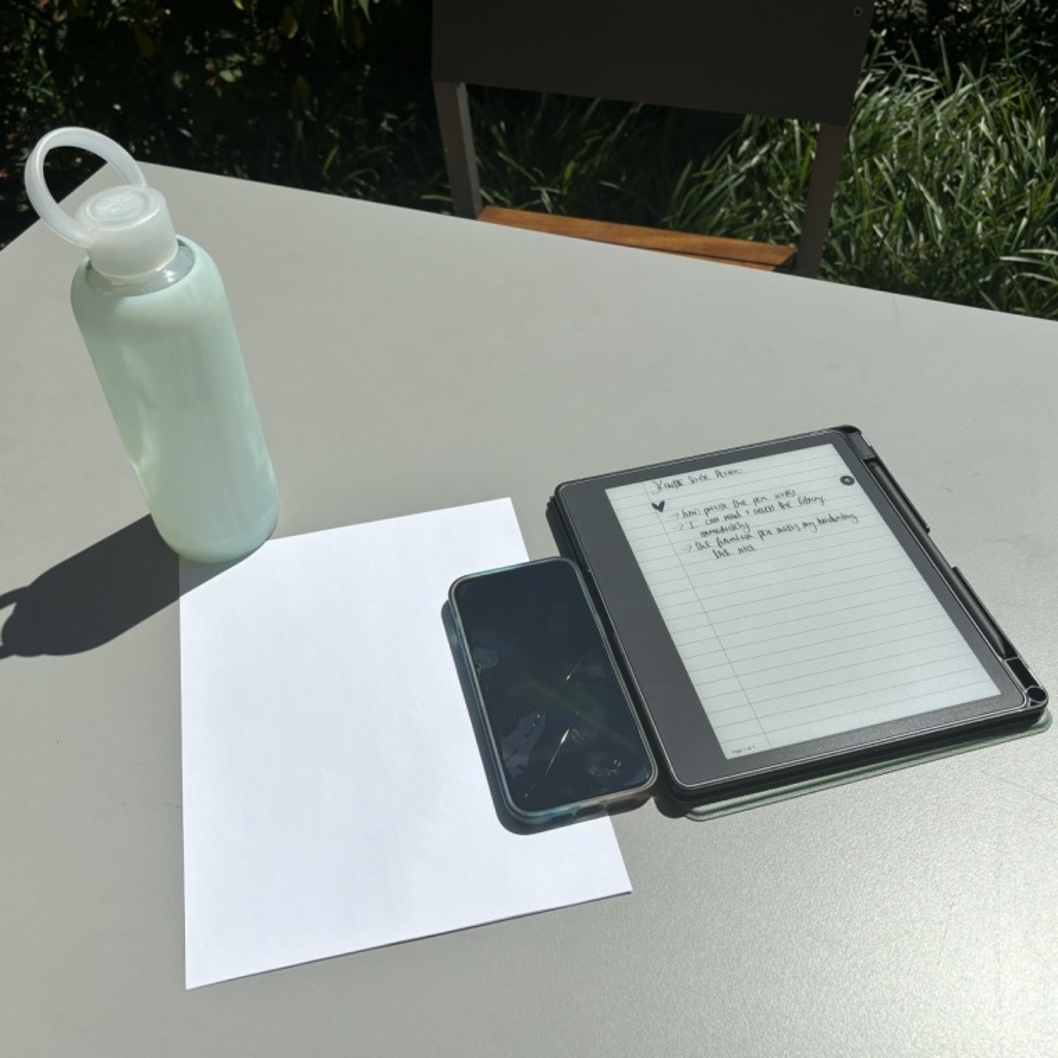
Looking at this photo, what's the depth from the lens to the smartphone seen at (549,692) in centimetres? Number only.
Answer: 88.4
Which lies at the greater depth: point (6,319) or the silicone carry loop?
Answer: point (6,319)
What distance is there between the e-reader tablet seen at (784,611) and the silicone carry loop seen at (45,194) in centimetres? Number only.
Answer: 46.5
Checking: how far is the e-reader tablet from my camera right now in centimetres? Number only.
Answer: 92.5
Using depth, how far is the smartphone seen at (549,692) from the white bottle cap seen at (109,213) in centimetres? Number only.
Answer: 34.4
